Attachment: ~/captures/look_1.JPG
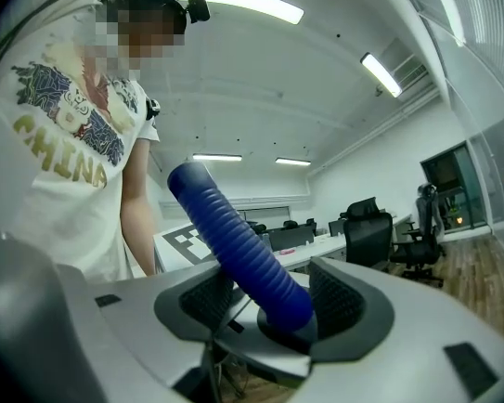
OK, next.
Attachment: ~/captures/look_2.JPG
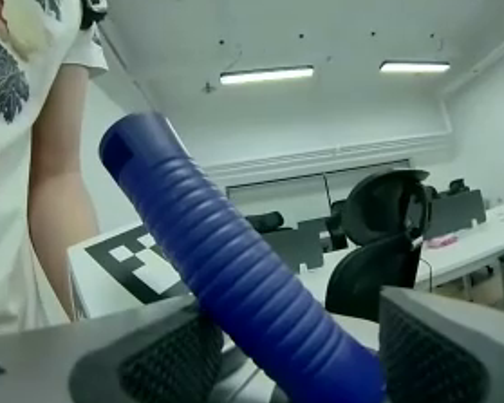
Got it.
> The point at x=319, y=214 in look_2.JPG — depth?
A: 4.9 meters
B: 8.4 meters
A
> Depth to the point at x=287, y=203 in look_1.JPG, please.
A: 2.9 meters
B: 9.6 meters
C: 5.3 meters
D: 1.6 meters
C
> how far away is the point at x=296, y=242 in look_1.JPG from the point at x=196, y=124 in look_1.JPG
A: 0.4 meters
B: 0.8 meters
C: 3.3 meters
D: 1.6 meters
C
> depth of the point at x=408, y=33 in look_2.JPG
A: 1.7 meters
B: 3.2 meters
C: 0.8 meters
B
